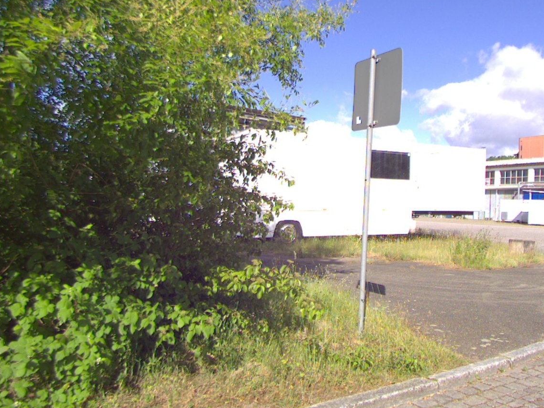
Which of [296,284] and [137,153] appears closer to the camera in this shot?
[137,153]

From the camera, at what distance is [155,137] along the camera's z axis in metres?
3.27

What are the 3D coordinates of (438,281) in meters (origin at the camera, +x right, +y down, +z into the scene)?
(3.19, 1.42, 8.84)

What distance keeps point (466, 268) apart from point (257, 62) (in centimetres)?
957

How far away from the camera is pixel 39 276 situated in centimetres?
414

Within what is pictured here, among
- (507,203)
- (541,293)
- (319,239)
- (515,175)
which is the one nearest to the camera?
(541,293)

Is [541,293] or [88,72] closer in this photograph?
[88,72]

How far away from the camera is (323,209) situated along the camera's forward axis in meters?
15.8

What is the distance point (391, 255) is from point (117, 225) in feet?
31.3

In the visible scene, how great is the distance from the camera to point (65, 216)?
14.4ft

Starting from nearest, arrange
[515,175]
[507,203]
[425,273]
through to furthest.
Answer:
[425,273] → [507,203] → [515,175]

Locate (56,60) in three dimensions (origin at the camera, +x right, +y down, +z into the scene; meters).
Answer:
(-0.95, -0.61, 2.16)

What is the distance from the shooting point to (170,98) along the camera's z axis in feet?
8.90

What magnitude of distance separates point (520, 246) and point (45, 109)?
15235 mm

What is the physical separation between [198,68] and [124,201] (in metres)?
2.55

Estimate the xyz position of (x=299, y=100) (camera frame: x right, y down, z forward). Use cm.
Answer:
(22, -76, 362)

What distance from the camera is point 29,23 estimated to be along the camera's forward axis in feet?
7.24

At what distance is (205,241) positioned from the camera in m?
4.81

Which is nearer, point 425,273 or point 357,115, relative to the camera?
point 357,115

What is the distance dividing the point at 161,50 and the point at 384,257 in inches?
416

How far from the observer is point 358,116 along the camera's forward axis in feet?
16.7

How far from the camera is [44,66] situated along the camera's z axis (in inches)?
103

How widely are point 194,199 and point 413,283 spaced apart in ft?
19.0
